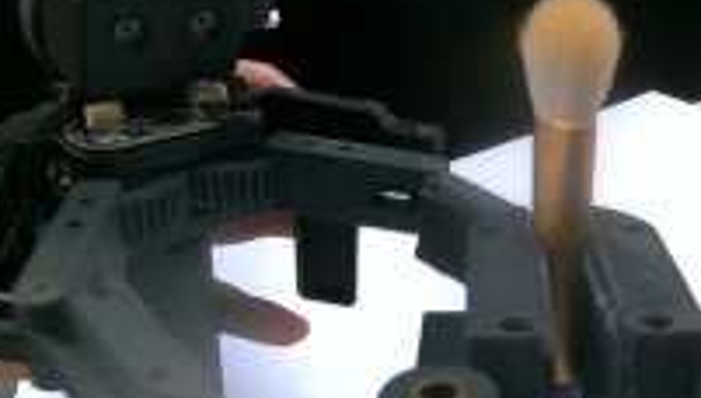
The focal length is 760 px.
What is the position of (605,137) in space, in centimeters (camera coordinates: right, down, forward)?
(19.4, -4.7, 55.7)

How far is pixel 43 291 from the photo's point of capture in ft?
0.478

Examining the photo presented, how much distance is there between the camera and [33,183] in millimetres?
196

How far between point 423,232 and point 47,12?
106 millimetres

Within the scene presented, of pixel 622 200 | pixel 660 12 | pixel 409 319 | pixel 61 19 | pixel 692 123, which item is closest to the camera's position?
pixel 61 19

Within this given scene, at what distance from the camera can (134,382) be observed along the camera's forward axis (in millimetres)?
127

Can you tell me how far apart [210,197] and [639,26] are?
4.761 feet

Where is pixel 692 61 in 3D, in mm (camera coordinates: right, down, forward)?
(735, -300, 1544)

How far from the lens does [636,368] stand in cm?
7.2

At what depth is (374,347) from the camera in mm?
400

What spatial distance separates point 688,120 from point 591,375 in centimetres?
52.8

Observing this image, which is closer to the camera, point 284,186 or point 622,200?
point 284,186

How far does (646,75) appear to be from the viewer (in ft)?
4.994

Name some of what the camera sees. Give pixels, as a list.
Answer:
- brush (563, 207)

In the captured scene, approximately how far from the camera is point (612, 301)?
0.263ft

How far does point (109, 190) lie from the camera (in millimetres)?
186

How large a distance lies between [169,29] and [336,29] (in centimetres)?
112.4

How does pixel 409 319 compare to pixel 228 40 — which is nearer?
pixel 228 40
